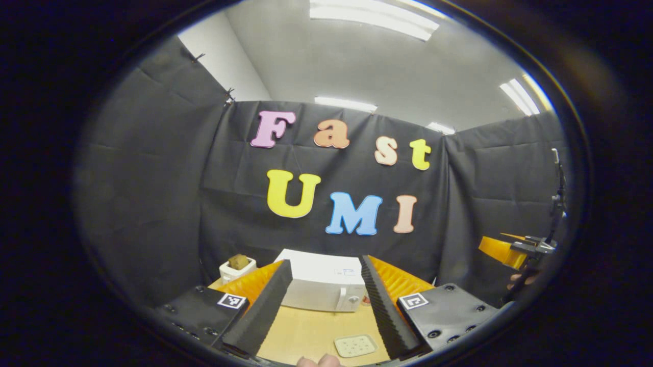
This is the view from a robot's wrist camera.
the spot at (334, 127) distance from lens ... 114.3 cm
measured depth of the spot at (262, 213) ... 100.5 cm
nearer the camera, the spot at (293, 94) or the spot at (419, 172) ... the spot at (419, 172)
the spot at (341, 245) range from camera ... 103.9 cm
